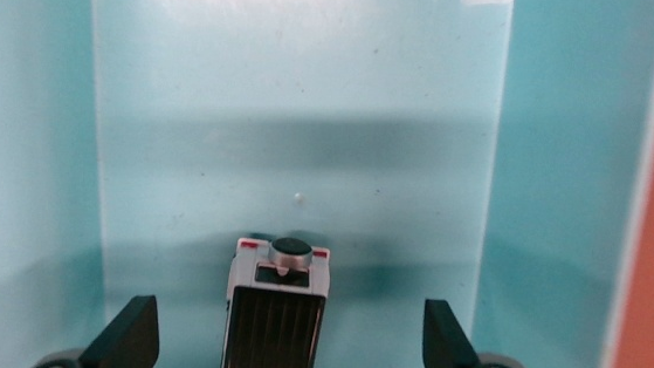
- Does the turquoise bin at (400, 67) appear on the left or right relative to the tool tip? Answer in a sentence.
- To grasp the turquoise bin at (400, 67), the jaws have to slide right.
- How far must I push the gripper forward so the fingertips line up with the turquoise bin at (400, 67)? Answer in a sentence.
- The forward distance from the fingertips along the gripper's pointing direction to the turquoise bin at (400, 67) is 86 mm.
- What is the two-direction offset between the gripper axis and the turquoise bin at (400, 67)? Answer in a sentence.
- To center the turquoise bin at (400, 67) on the tool axis, the gripper moves 52 mm right and 92 mm up.
